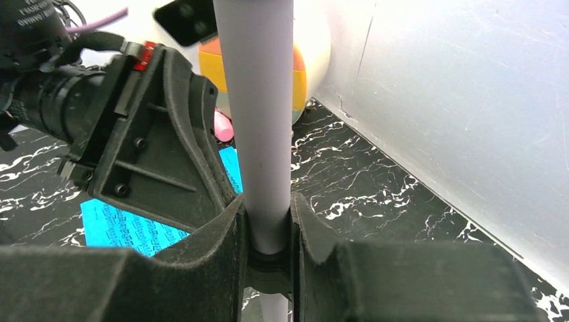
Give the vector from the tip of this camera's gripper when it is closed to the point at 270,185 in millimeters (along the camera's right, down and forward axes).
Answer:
(3, -10, -48)

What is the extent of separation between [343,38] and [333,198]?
0.353m

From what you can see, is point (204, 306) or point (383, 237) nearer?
point (204, 306)

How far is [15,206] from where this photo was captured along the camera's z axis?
0.511 metres

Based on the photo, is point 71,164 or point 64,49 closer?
point 71,164

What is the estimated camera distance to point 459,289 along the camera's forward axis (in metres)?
0.031

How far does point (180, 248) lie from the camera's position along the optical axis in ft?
0.251

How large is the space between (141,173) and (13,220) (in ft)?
1.658

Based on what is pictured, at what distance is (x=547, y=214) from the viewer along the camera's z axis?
16.21 inches

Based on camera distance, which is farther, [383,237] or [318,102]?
[318,102]

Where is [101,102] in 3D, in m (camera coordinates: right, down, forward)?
(-0.106, -0.036, 0.167)

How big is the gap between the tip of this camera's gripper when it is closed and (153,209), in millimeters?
73

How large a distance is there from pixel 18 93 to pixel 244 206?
0.195 m

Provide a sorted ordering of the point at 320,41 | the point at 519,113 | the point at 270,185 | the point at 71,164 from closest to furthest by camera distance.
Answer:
the point at 270,185, the point at 71,164, the point at 519,113, the point at 320,41

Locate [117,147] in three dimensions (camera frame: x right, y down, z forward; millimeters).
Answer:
(-95, -9, 163)

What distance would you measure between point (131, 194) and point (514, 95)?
481mm

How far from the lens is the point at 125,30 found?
26.93 inches

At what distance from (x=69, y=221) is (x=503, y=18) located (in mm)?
724

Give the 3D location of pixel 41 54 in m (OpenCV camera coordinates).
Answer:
(-0.155, -0.070, 0.183)

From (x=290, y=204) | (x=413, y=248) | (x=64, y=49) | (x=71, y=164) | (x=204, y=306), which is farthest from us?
(x=64, y=49)

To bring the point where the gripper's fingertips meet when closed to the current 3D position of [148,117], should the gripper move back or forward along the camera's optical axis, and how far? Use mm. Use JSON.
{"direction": "forward", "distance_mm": 25}

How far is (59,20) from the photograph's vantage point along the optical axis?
18.9 centimetres

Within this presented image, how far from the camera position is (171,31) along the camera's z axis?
204 millimetres

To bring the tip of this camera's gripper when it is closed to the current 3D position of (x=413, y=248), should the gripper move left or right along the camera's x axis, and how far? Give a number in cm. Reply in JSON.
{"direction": "right", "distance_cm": 2.3}

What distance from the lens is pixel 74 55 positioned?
198 millimetres

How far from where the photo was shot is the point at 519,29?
37.0 cm

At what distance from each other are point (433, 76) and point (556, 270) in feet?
1.124
